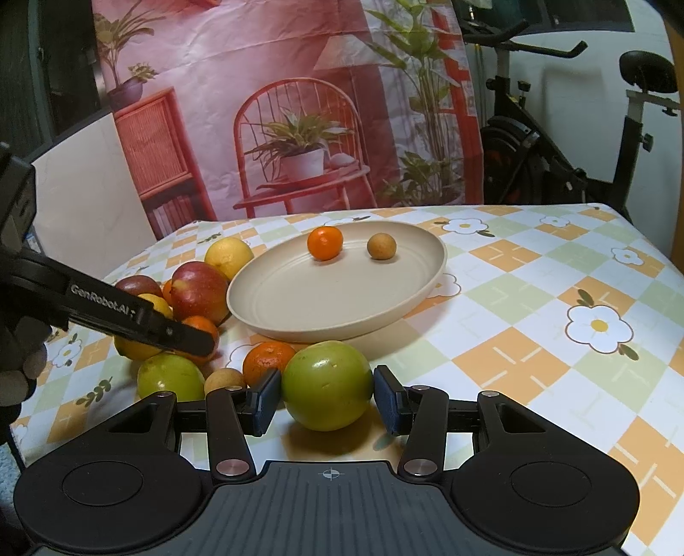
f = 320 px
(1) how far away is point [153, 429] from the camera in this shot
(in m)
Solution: ~0.066 m
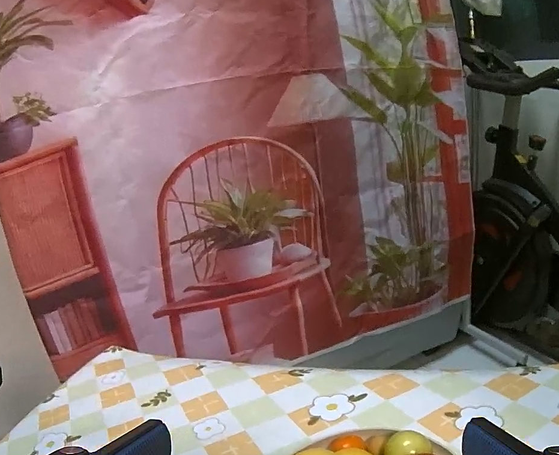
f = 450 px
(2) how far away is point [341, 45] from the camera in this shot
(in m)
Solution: ~1.068 m
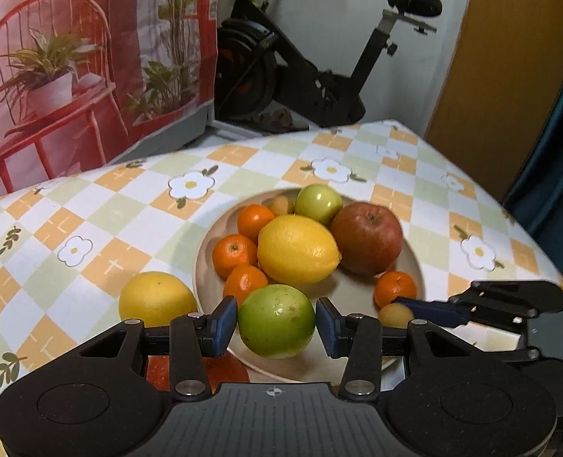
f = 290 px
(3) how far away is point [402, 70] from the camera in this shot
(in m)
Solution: ~1.088 m
